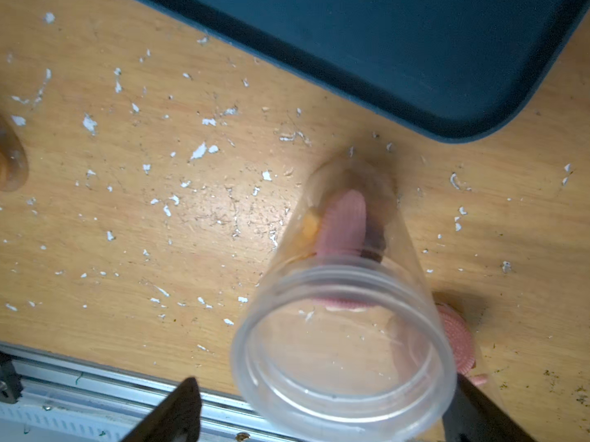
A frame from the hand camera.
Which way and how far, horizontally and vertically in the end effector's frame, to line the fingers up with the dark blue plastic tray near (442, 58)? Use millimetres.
right by 64 millimeters; up by 100 millimeters
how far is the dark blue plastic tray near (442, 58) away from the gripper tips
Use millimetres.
158 millimeters
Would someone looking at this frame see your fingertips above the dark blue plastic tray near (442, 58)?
no
